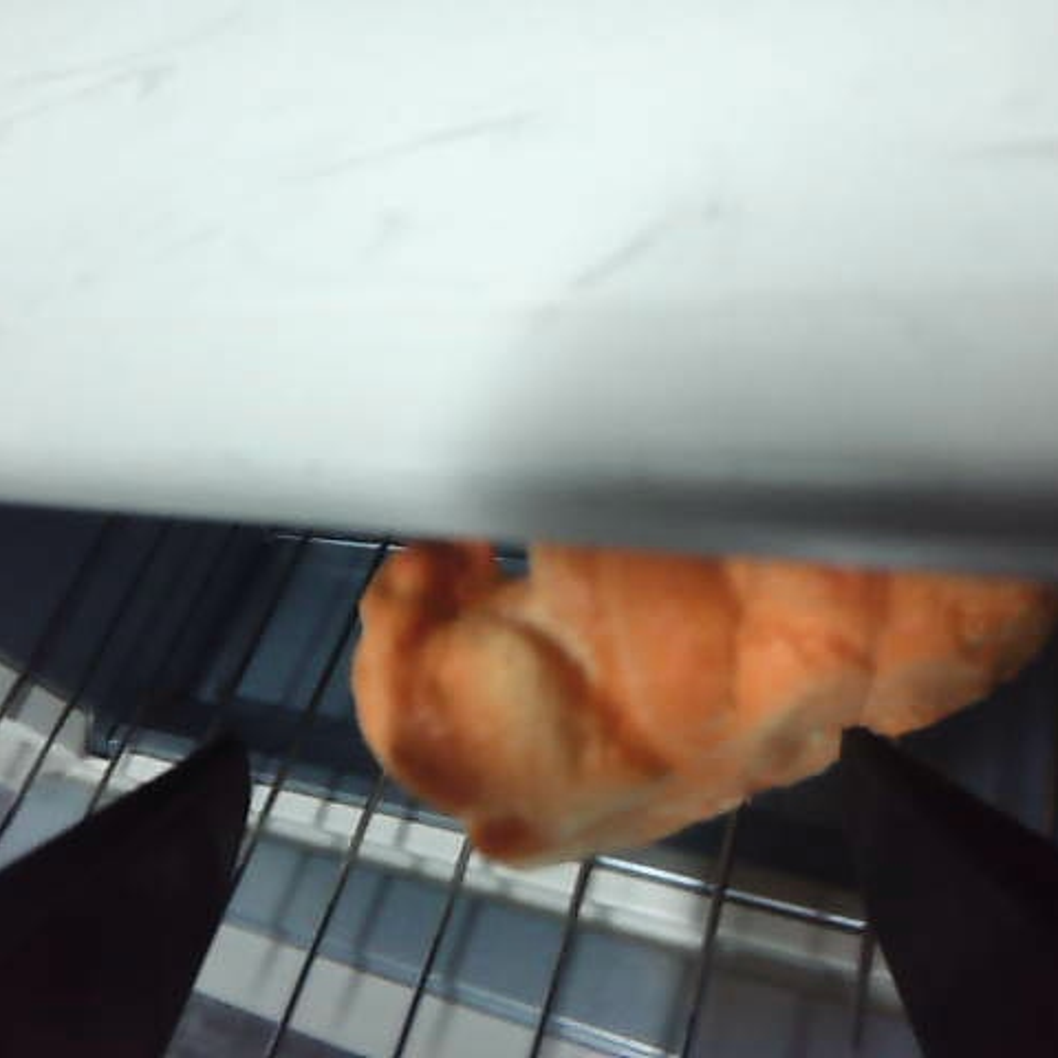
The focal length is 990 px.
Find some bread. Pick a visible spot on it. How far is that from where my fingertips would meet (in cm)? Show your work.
Where the fingertips would meet: at (550, 764), depth ≈ 12.3 cm
Bread: at (679, 682), depth ≈ 13.6 cm
Forward = object depth − fingertip depth = 13.6 − 12.3 = 1.3 cm
Right of the fingertips ≈ 1.8 cm
Down from the fingertips ≈ -0.8 cm
Total distance = √(forward² + right² + down²) = √(1.3² + 1.8² + (-0.8)²) = 2.4 cm
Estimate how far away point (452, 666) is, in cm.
14.3
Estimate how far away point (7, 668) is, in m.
0.25
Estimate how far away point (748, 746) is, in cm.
14.1
